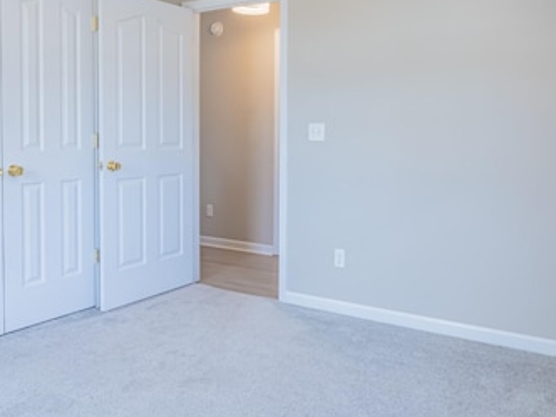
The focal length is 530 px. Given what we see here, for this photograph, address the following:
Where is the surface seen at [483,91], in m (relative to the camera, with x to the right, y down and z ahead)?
(1.16, -0.66, 2.86)

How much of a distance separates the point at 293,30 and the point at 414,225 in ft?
5.01

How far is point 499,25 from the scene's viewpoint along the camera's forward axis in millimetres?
2766

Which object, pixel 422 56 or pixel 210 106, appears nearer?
pixel 422 56

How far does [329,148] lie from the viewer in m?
3.46

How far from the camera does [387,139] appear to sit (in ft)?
10.6

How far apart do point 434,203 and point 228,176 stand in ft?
9.38

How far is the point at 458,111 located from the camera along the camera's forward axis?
9.70 ft

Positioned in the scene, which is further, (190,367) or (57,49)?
(57,49)

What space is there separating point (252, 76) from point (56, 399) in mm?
3587

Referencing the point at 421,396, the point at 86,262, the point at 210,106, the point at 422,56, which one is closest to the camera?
the point at 421,396

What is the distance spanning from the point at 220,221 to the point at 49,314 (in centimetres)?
247

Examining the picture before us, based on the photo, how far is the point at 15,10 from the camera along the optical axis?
9.77ft

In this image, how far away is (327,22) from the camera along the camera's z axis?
3356 mm

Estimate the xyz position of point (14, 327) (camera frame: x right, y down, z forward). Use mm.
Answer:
(-1529, 674, 3213)

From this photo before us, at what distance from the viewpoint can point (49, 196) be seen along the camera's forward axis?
3.30 meters

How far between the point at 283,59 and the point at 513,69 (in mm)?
1504

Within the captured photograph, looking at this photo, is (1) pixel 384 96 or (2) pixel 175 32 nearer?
(1) pixel 384 96

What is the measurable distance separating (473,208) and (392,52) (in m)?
1.05

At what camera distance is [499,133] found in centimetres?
284

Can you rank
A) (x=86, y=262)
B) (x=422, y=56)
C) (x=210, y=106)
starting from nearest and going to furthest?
(x=422, y=56) < (x=86, y=262) < (x=210, y=106)

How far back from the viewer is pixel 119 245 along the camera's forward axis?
3626 mm

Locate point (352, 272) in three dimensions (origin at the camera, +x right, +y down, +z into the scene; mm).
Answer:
(492, 401, 3482)
